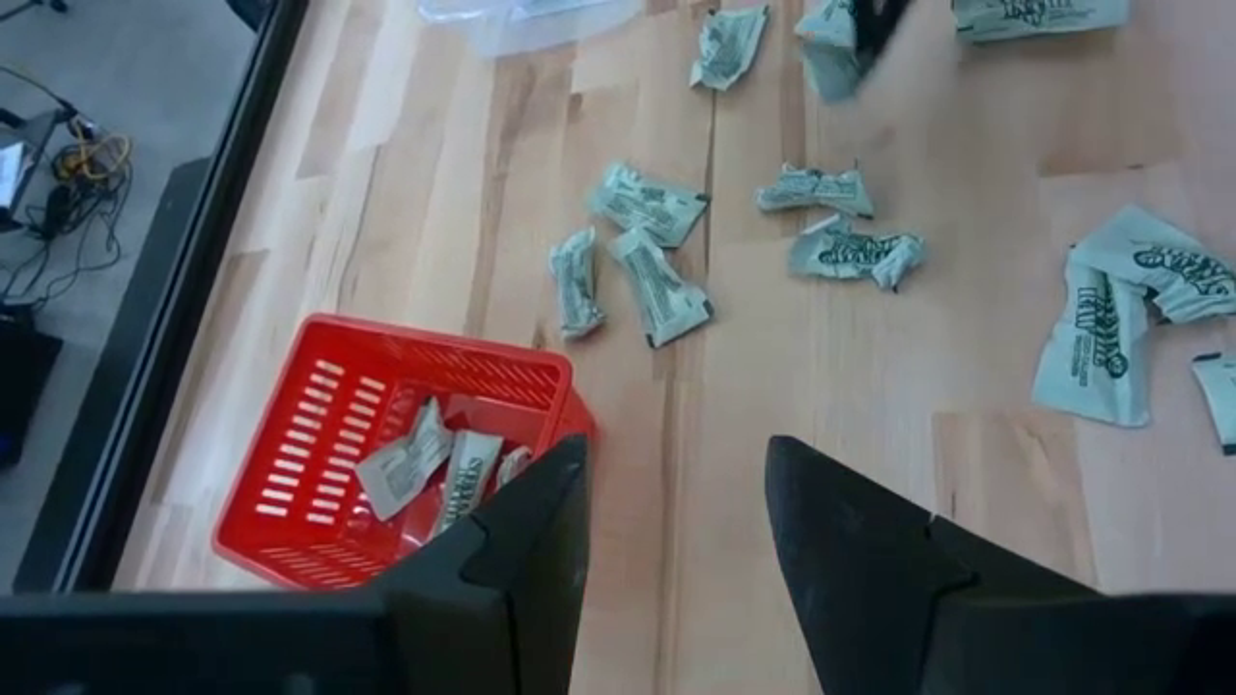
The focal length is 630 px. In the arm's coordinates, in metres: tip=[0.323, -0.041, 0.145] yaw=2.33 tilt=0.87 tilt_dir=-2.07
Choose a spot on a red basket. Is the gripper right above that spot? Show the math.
Red basket: at (302, 533)
Going straight down, the gripper lands at: (784, 566)
Gap right in the picture: about -0.220 m
Gap up in the picture: about 0.023 m
Picture right, in the arm's axes = (cos(yaw), sin(yaw)) = (cos(2.33), sin(2.33)) = (-0.688, 0.725)
Picture up, in the arm's axes = (-sin(yaw), cos(yaw)) = (-0.725, -0.688)
Move = gap right * picture right + gap up * picture up = -0.220 * (-0.688, 0.725) + 0.023 * (-0.725, -0.688) = (0.135, -0.175) m
Target = tip + move = (0.323, -0.041) + (0.135, -0.175) = (0.458, -0.216) m
Length of the move = sqrt(0.135^2 + (-0.175)^2) = 0.221 m
Lined up (within 0.02 m)? 0.221 >= 0.02, so no
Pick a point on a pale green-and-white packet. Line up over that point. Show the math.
Pale green-and-white packet: at (730, 31)
Going straight down, the gripper lands at: (784, 566)
Gap right in the picture: about 0.005 m (measured parallel to the ground, though from here the point appears left of the landing spot)
Gap up in the picture: about 0.258 m
Picture right, in the arm's axes = (cos(yaw), sin(yaw)) = (cos(2.33), sin(2.33)) = (-0.688, 0.725)
Picture up, in the arm's axes = (-sin(yaw), cos(yaw)) = (-0.725, -0.688)
Move = gap right * picture right + gap up * picture up = 0.005 * (-0.688, 0.725) + 0.258 * (-0.725, -0.688) = (-0.190, -0.174) m
Target = tip + move = (0.323, -0.041) + (-0.190, -0.174) = (0.133, -0.215) m
Length of the move = sqrt((-0.190)^2 + (-0.174)^2) = 0.258 m
Lined up to begin with (within 0.02 m)? 0.258 >= 0.02, so no
